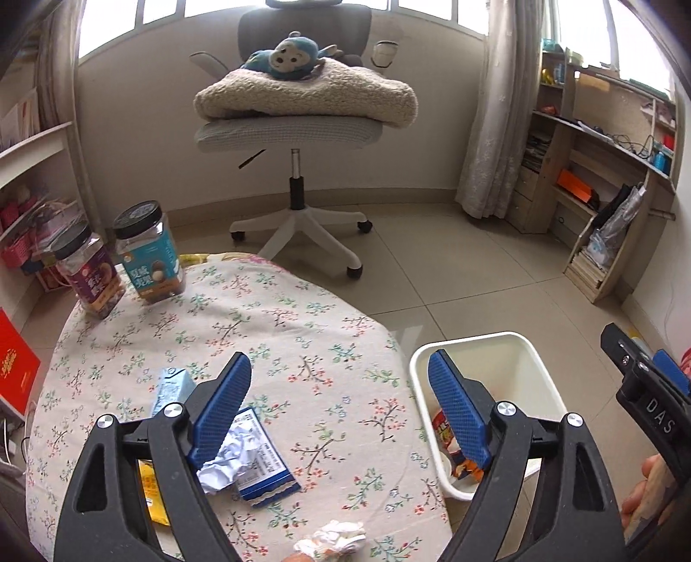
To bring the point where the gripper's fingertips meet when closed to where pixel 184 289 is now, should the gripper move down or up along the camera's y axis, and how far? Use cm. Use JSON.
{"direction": "up", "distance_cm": 2.8}

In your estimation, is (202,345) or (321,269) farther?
(321,269)

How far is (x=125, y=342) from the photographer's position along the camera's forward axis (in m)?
0.322

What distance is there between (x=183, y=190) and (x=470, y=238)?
4.621 ft

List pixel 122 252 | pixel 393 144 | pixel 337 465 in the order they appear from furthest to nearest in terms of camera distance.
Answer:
pixel 393 144 > pixel 122 252 > pixel 337 465

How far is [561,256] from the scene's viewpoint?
3.643 feet

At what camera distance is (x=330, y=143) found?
1.838 feet

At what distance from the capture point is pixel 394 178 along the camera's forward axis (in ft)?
4.339

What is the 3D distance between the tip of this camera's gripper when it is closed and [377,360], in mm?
221

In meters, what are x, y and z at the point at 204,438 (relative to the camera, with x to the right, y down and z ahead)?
(-0.042, 0.048, 0.066)

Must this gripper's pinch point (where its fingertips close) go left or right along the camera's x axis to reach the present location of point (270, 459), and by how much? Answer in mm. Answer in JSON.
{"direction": "left", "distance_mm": 69}

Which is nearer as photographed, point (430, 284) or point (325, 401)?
point (325, 401)

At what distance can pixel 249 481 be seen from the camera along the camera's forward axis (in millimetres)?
196

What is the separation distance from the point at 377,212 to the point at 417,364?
1050 mm

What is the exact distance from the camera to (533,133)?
3.372 feet

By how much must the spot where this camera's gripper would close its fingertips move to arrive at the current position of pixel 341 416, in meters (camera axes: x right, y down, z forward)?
(0.002, 0.113, 0.146)

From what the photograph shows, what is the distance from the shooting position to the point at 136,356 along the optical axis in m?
0.311

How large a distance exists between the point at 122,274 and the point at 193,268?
0.634ft

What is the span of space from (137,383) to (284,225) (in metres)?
0.701

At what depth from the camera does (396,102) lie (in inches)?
19.25

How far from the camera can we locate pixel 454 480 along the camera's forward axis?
0.376 meters

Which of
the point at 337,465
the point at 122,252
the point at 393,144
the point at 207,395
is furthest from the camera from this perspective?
the point at 393,144

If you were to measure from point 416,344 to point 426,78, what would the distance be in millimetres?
1253

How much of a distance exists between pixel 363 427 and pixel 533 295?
95.1cm

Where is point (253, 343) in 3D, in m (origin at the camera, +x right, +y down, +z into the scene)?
(-0.121, 0.081, 0.354)

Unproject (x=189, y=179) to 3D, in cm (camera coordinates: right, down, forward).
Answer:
(-72.0, -51.2, 105.4)

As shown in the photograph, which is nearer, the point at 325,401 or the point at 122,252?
the point at 325,401
